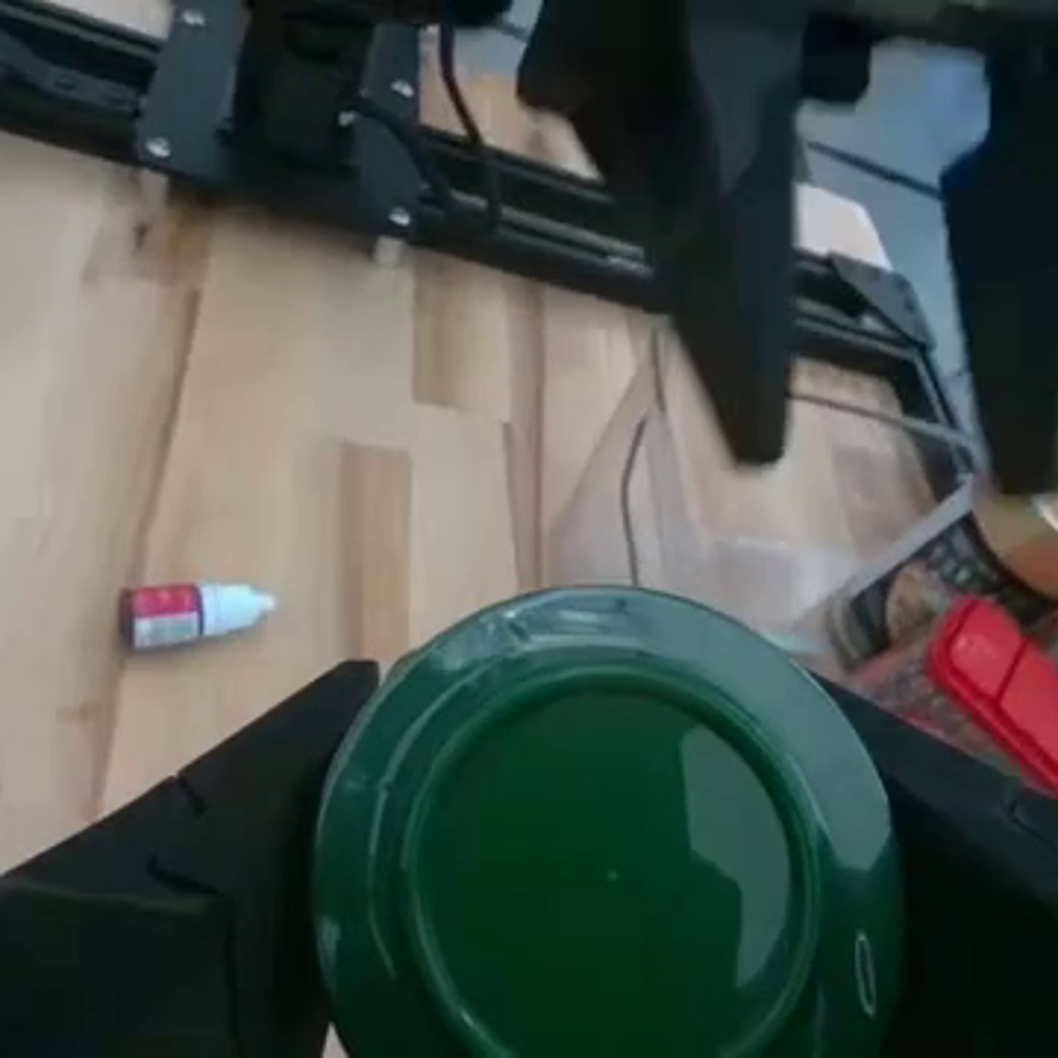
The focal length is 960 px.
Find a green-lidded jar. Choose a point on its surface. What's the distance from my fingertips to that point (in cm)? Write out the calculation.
Where the fingertips would meet: pixel (588, 696), depth: about 10.9 cm
Green-lidded jar: pixel (609, 871), depth: about 6.9 cm
Forward = object depth - fingertip depth = 6.9 - 10.9 = -4.0 cm
Right of the fingertips: about -0.2 cm
Down from the fingertips: about 0.6 cm
Straight-line distance = sqrt(forward^2 + right^2 + down^2) = sqrt((-4.0)^2 + (-0.2)^2 + 0.6^2) = 4.0 cm
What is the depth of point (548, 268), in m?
0.483
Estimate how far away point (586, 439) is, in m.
0.436
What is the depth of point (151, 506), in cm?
33.4
